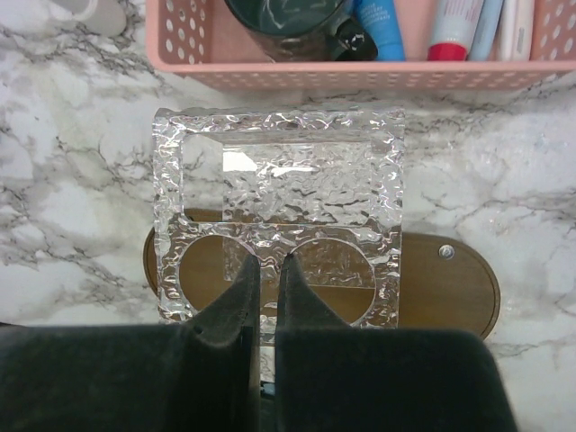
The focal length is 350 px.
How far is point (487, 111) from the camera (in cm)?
28.5
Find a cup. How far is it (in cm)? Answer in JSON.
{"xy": [292, 31], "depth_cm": 23.6}
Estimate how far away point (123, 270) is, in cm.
37.1
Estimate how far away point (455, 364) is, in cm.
3.1
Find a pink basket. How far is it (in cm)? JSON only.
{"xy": [196, 40], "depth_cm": 29.9}
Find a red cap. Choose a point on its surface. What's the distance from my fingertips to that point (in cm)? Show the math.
Where the fingertips would meet: at (276, 264), depth ≈ 14.9 cm
Red cap: at (441, 51), depth ≈ 25.9 cm
Ahead = object depth - fingertip depth = 25.9 - 14.9 = 11.0 cm
Right of the fingertips ≈ 11.8 cm
Down from the fingertips ≈ -14.3 cm
Distance = sqrt(ahead^2 + right^2 + down^2) = sqrt(11.0^2 + 11.8^2 + (-14.3)^2) = 21.6 cm
